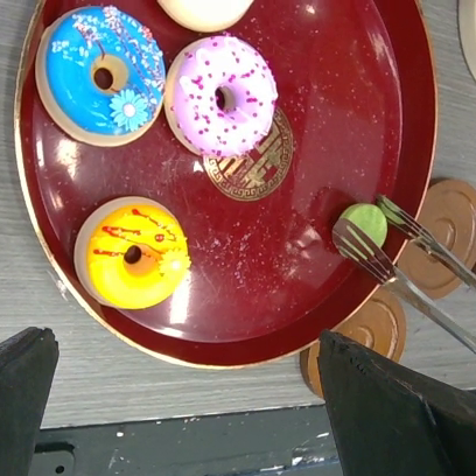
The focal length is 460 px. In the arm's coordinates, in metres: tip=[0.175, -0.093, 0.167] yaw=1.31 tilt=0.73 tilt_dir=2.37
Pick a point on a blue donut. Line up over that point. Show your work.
Blue donut: at (93, 37)
Going straight down, the gripper lands at: (97, 264)
Gap right in the picture ≈ 0.001 m
Gap up in the picture ≈ 0.115 m
Picture right, in the arm's axes = (cos(yaw), sin(yaw)) = (cos(1.31), sin(1.31)) = (0.258, 0.966)
Picture up, in the arm's axes = (-sin(yaw), cos(yaw)) = (-0.966, 0.258)
Move = gap right * picture right + gap up * picture up = 0.001 * (0.258, 0.966) + 0.115 * (-0.966, 0.258) = (-0.111, 0.031) m
New position = tip + move = (0.175, -0.093) + (-0.111, 0.031) = (0.064, -0.062) m
Length of the move = sqrt((-0.111)^2 + 0.031^2) = 0.115 m
Lined up before the move (within 0.02 m)? 0.115 >= 0.02, so no
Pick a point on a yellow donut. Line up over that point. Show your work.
Yellow donut: at (132, 261)
Going straight down, the gripper lands at: (97, 264)
Gap right in the picture ≈ 0.028 m
Gap up in the picture ≈ -0.006 m
Picture right, in the arm's axes = (cos(yaw), sin(yaw)) = (cos(1.31), sin(1.31)) = (0.258, 0.966)
Picture up, in the arm's axes = (-sin(yaw), cos(yaw)) = (-0.966, 0.258)
Move = gap right * picture right + gap up * picture up = 0.028 * (0.258, 0.966) + (-0.006) * (-0.966, 0.258) = (0.013, 0.025) m
New position = tip + move = (0.175, -0.093) + (0.013, 0.025) = (0.188, -0.068) m
Length of the move = sqrt(0.013^2 + 0.025^2) = 0.028 m
Lined up before the move (within 0.02 m)? 0.028 >= 0.02, so no
